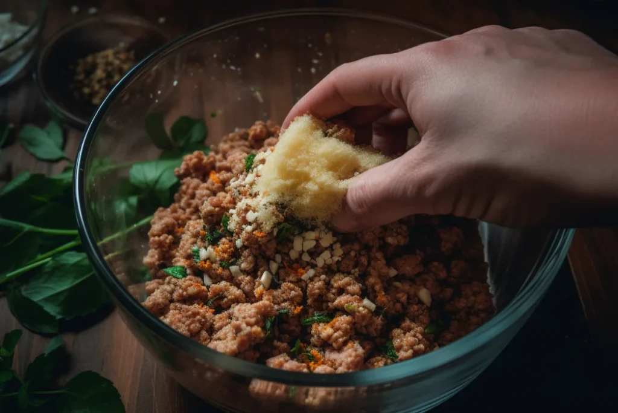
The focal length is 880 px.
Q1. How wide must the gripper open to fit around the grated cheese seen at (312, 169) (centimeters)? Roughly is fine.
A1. 7

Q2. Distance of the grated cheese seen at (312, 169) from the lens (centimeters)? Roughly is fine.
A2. 50

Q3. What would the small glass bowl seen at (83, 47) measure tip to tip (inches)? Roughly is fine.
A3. 4

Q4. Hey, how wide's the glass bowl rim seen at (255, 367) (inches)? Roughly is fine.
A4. 9

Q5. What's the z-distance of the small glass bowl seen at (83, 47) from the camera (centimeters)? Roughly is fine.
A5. 74

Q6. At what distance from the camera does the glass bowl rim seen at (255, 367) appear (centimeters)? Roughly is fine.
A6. 44

